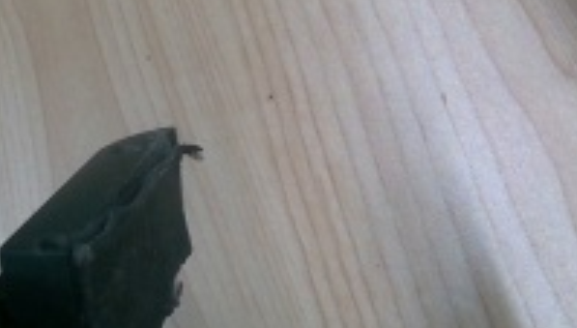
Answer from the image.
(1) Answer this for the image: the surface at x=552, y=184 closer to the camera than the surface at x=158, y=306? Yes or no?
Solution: no
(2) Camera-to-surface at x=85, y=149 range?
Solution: I'd say 18 cm.
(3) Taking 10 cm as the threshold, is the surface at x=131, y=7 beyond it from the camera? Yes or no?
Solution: yes
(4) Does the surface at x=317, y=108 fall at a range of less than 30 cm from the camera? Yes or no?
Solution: yes
